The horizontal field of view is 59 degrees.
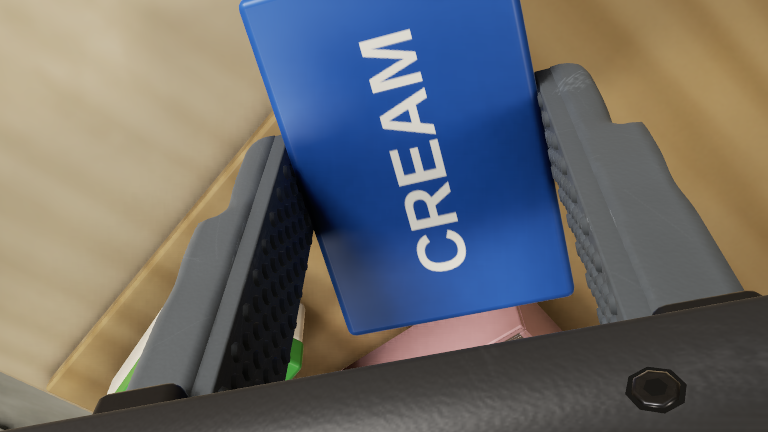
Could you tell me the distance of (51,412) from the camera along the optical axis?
1.54m

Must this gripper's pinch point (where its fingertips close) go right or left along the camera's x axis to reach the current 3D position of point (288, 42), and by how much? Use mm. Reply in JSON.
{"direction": "left", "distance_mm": 26}

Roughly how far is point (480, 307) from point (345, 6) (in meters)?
0.07

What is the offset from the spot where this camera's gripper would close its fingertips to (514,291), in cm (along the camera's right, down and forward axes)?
(2.1, 3.3, -0.1)

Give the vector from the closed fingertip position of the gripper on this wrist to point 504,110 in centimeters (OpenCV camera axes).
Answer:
(1.6, -0.4, -1.7)

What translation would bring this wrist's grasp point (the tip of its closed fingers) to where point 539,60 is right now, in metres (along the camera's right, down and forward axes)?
(0.043, -0.034, 0.072)

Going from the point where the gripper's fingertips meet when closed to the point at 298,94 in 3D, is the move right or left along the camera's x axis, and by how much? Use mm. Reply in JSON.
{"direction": "left", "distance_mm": 25}

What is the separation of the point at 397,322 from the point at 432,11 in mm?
69

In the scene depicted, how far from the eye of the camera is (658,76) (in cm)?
22.8

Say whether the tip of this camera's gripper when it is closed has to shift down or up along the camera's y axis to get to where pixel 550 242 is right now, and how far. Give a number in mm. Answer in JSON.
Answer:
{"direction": "down", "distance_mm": 22}

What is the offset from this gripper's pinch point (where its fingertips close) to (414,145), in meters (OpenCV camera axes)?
(-0.002, 0.002, -0.012)

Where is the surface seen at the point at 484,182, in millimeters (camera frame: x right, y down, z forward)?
(21, -7, 141)

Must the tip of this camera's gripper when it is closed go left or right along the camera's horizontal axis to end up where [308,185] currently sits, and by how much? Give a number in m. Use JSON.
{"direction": "left", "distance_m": 0.024}

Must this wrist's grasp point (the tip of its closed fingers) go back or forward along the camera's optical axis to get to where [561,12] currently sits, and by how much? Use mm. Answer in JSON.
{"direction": "forward", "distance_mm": 63}

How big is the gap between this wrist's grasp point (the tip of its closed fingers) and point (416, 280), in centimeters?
3.1

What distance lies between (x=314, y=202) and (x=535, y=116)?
49mm

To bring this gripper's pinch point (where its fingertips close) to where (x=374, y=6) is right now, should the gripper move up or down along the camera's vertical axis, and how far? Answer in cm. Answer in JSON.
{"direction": "up", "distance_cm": 2.3}

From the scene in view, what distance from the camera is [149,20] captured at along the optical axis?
8.66 inches

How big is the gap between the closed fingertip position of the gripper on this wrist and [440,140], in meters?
0.01

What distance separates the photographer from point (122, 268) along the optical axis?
275mm
